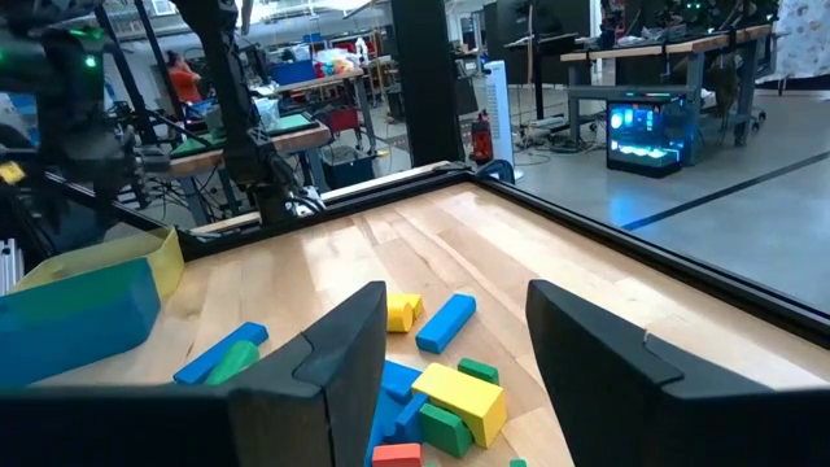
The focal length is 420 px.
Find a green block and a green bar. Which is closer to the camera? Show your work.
Green block: pixel (448, 435), depth ≈ 27.6 cm
Green bar: pixel (240, 357), depth ≈ 38.6 cm
Comparison: 27.6 < 38.6
Closer to the camera: green block
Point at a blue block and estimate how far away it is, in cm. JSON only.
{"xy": [445, 324], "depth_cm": 39.1}
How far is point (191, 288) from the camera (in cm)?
59.9
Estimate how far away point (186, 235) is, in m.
0.70
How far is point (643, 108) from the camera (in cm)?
314.7
